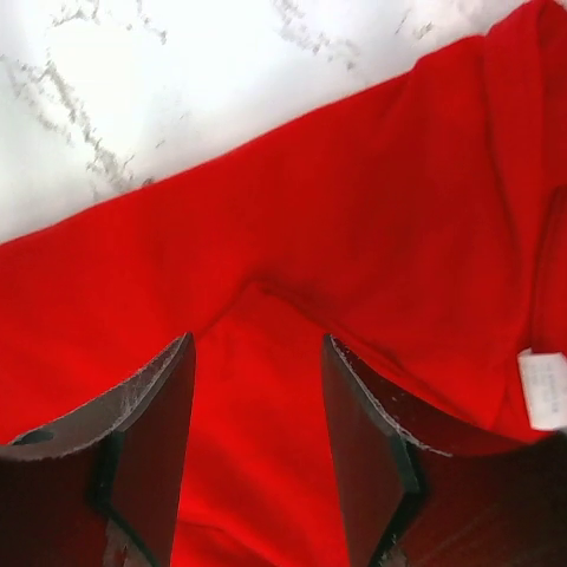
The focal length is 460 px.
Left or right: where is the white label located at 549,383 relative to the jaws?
Right.
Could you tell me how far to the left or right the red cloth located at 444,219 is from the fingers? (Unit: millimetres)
65 mm right.
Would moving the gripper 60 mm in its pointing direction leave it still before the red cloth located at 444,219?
No.
